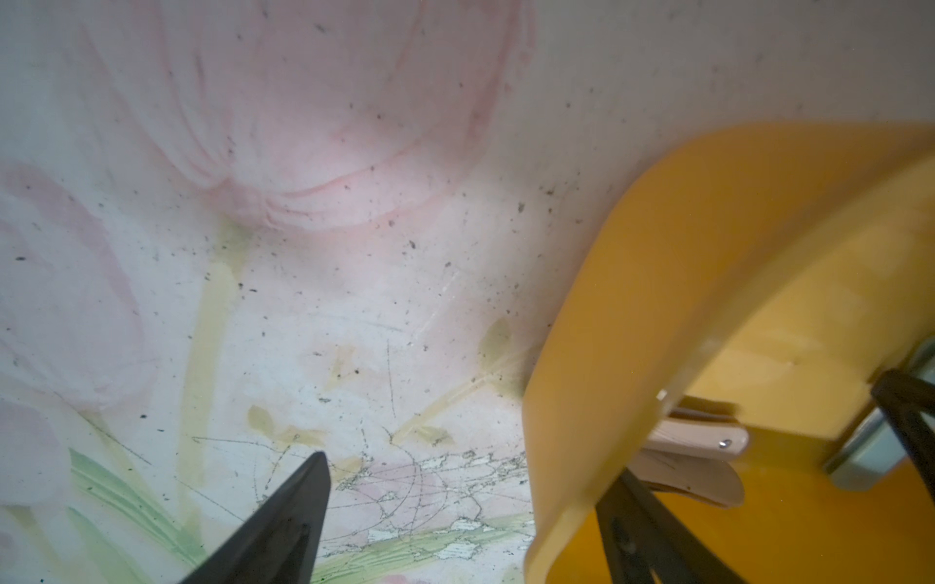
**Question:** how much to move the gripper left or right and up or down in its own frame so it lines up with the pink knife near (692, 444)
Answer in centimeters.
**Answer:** Right: 10.4 cm, then down: 3.9 cm

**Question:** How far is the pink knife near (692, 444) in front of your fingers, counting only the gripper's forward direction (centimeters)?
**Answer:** 4.0 cm

